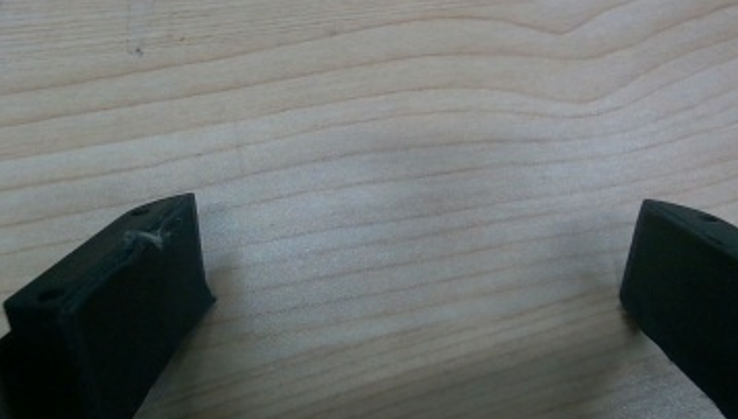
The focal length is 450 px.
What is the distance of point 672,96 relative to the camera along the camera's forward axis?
0.396 ft

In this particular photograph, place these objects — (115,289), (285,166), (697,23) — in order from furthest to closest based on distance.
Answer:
(697,23), (285,166), (115,289)

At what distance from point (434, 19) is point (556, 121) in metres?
0.047

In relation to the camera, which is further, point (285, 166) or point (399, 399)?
point (285, 166)

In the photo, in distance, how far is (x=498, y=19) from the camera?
5.20 inches

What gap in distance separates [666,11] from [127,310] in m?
0.161

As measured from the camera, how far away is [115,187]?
10.9 cm

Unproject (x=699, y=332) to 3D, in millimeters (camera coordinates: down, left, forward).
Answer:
(19, -52, 70)

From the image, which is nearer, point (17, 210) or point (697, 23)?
point (17, 210)

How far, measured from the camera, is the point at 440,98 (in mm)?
120

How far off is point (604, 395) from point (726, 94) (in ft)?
0.297

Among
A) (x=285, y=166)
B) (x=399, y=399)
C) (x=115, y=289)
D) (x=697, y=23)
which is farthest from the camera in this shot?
(x=697, y=23)

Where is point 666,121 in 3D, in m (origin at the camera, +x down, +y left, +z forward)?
(-0.023, -0.079, 0.117)

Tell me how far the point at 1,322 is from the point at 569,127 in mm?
140

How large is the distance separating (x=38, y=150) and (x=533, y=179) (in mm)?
124

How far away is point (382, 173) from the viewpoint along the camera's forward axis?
0.111 metres

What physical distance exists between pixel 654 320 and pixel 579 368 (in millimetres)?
19

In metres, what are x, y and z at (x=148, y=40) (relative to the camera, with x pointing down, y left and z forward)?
(-0.049, 0.063, 0.128)

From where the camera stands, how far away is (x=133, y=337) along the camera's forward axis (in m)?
0.067

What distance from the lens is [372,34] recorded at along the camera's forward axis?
0.129m

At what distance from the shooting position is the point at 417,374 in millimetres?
92

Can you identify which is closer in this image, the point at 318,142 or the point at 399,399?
the point at 399,399

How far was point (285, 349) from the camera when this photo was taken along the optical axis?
94 millimetres
